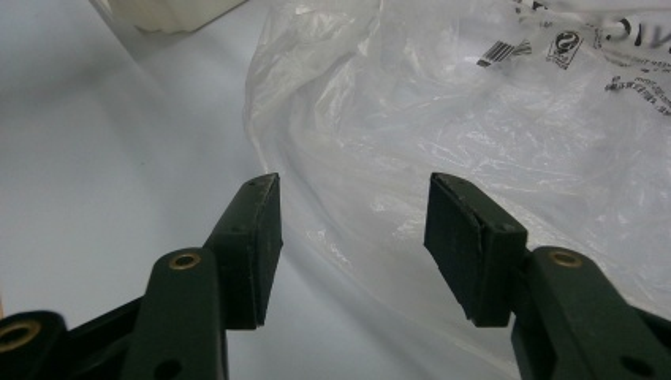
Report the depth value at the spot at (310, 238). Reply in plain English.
Depth: 17.6 cm.
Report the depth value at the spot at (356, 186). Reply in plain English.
Depth: 18.8 cm.
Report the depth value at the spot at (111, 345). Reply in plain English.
Depth: 6.2 cm.
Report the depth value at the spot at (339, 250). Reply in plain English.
Depth: 17.0 cm.
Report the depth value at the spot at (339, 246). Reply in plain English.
Depth: 17.1 cm.
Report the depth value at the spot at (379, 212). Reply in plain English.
Depth: 17.7 cm.
